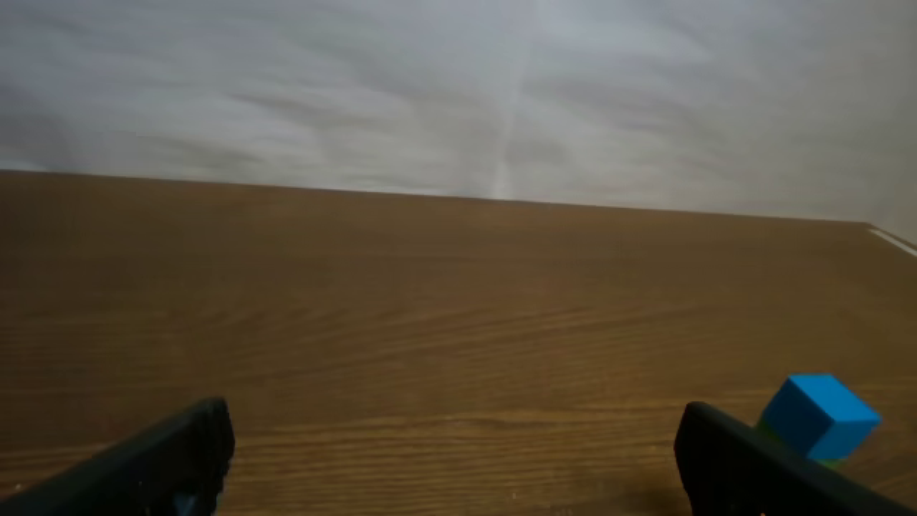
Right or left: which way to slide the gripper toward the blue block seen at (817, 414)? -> right
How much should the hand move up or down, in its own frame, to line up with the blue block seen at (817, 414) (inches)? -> down by 3.3
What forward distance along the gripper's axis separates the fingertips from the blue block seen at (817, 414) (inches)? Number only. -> 3.9
